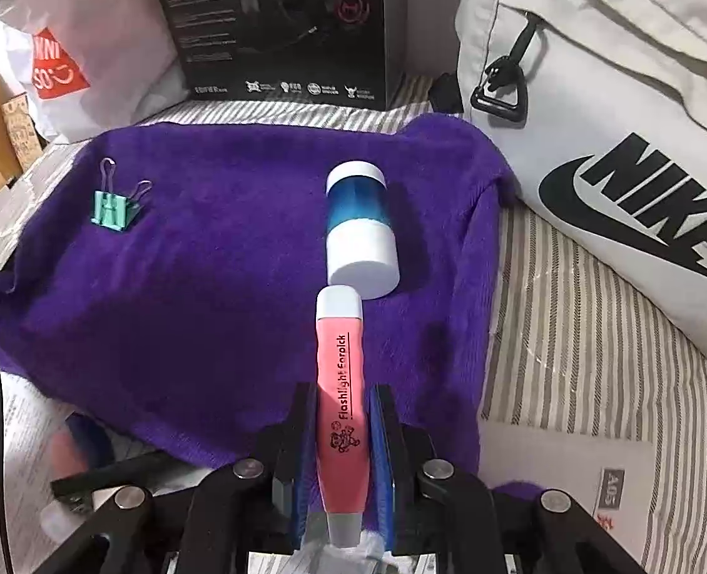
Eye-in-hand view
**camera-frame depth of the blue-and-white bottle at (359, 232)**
18.9 cm

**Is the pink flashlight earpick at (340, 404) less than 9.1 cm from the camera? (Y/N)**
N

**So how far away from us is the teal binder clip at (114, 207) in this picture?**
24.7 cm

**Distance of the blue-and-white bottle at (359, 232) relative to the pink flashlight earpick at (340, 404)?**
9.8 cm

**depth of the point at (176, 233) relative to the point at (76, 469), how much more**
9.8 cm

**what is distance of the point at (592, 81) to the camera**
15.1 cm

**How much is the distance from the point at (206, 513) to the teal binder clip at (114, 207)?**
26.5 cm

